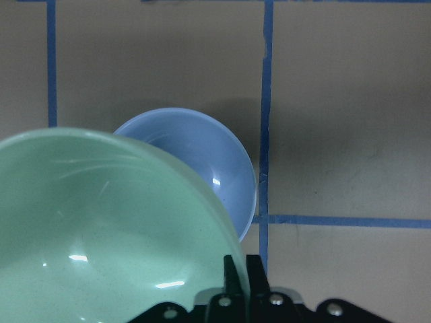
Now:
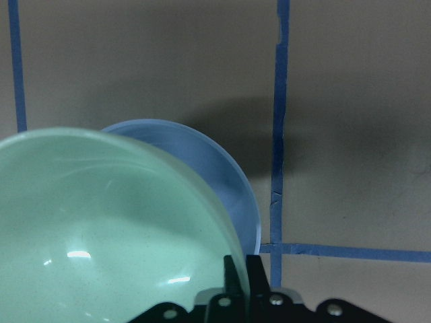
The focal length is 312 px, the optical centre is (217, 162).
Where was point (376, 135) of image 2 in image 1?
[338, 128]
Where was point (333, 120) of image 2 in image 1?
[306, 117]
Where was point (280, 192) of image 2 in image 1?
[266, 173]
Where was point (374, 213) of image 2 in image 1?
[337, 189]
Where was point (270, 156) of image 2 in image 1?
[258, 144]
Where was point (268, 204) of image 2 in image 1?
[257, 183]
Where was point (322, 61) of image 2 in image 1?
[297, 72]
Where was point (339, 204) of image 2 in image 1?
[311, 182]
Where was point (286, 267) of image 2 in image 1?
[271, 234]
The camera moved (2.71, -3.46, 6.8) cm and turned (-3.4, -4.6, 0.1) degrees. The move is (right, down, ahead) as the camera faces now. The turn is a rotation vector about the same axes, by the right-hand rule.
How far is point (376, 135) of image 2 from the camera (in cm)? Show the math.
Same point in image 1: (338, 128)
Lens distortion: small
With the camera's turn undone = (338, 128) rotated by (3.4, 4.6, -0.1) degrees = (369, 107)
Disparity in y = 107 - 135 = -28 px
Pixels from centre = 107 - 162 = -55 px
Depth = (focal length · move down - pixels from centre · move ahead) / disparity = (312 · (-3.46) - (-55) · 6.8) / (-28) = (-1079.52 - (-374)) / (-28) = -705.52 / (-28) = 25.2 cm
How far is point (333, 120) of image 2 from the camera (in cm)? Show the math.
Same point in image 1: (306, 117)
Lens distortion: small
With the camera's turn undone = (306, 117) rotated by (3.4, 4.6, -0.1) degrees = (335, 96)
Disparity in y = 96 - 120 = -24 px
Pixels from centre = 96 - 162 = -66 px
Depth = (focal length · move down - pixels from centre · move ahead) / disparity = (312 · (-3.46) - (-66) · 6.8) / (-24) = (-1079.52 - (-448.8)) / (-24) = -630.72 / (-24) = 26.3 cm
